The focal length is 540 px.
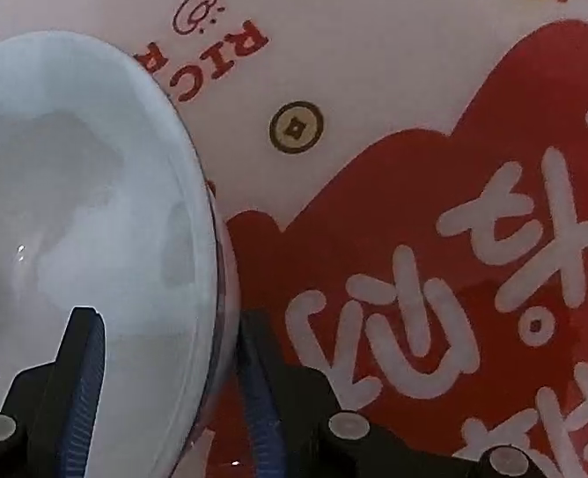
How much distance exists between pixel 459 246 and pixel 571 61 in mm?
63

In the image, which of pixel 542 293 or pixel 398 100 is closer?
pixel 542 293

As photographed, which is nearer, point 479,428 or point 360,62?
point 479,428

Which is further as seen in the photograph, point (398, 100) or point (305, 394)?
point (398, 100)

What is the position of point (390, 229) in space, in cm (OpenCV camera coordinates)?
(2.6, -0.2, 14.4)

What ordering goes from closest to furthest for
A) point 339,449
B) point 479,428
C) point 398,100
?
point 339,449 → point 479,428 → point 398,100

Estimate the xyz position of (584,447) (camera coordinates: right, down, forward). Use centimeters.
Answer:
(7.6, 5.3, 11.6)

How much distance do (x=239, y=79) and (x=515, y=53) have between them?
8.7 cm

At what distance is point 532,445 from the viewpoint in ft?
0.396

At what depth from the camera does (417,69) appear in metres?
0.151

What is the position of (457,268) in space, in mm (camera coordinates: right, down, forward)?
(43, 8, 136)

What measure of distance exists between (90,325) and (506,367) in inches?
3.91

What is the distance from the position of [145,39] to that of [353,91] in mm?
83

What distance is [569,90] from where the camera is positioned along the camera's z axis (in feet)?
0.441

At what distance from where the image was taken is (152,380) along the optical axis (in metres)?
0.135

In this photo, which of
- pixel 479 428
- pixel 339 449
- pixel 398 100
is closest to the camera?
pixel 339 449

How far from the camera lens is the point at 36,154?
0.146 m

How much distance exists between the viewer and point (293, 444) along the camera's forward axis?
8.1 centimetres

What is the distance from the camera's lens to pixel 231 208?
0.524 feet

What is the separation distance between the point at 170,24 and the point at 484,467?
0.567ft

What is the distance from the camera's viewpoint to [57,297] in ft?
0.509

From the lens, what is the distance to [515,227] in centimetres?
13.4

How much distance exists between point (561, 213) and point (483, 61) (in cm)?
4.8
